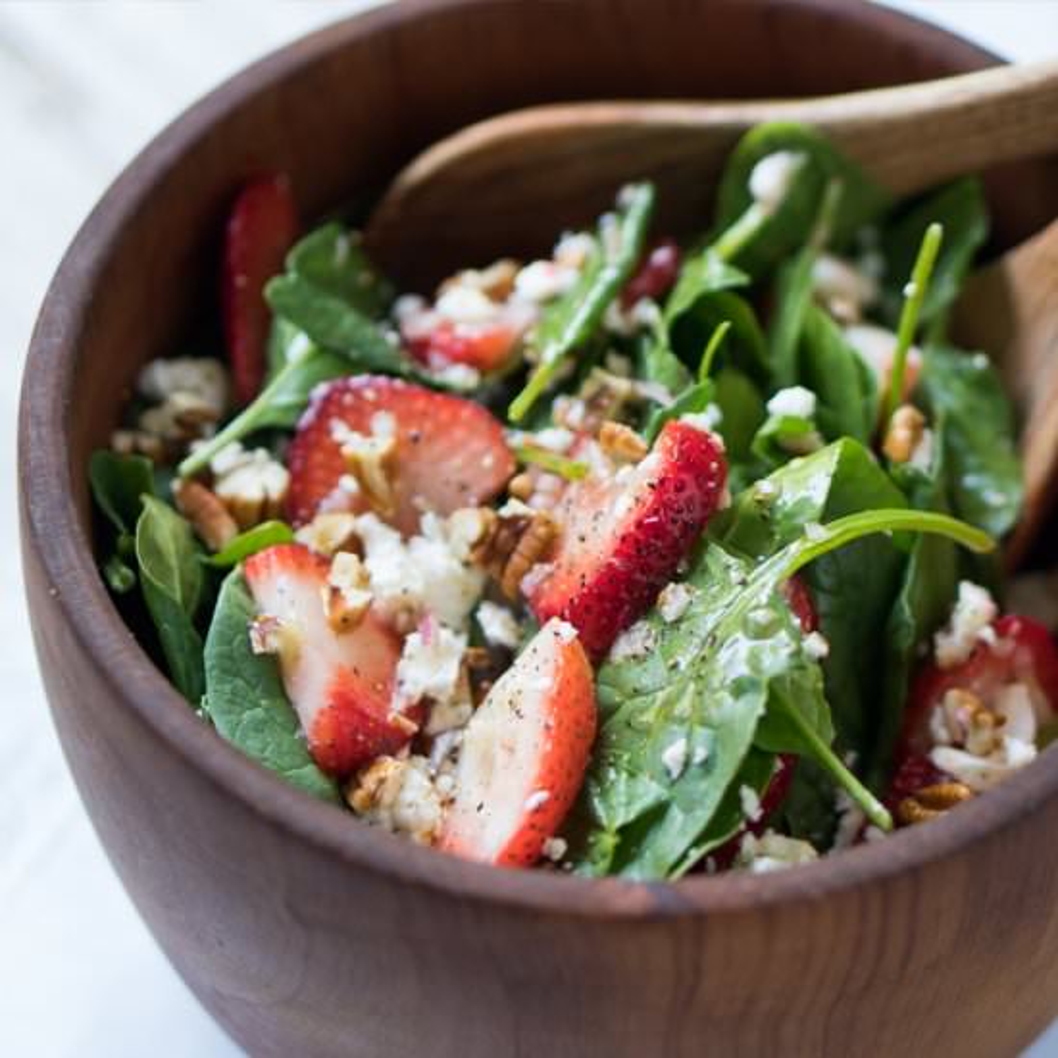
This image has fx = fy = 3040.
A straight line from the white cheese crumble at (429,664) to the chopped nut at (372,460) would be 4.0 centimetres long.
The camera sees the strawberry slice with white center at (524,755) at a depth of 43.3 centimetres.
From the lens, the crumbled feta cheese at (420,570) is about 46.8 centimetres away.
